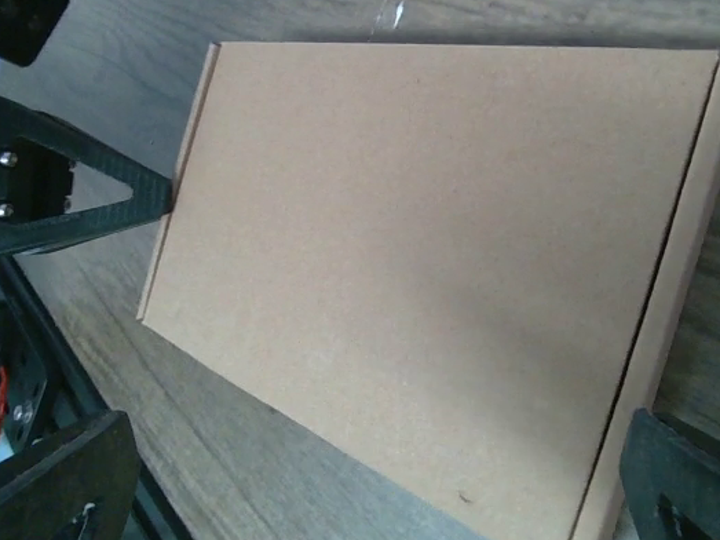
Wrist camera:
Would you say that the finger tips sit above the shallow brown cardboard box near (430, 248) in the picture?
No.
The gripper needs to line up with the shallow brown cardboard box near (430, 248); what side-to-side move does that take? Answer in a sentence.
To be in line with the shallow brown cardboard box near (430, 248), the fingertips should slide 0.6 in right.
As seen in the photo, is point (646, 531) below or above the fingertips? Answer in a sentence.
Point (646, 531) appears below the fingertips in the photo.
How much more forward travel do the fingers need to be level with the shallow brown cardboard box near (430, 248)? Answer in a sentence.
Only counting the approach direction, the shallow brown cardboard box near (430, 248) is forward of the fingertip plane by 3.1 in.
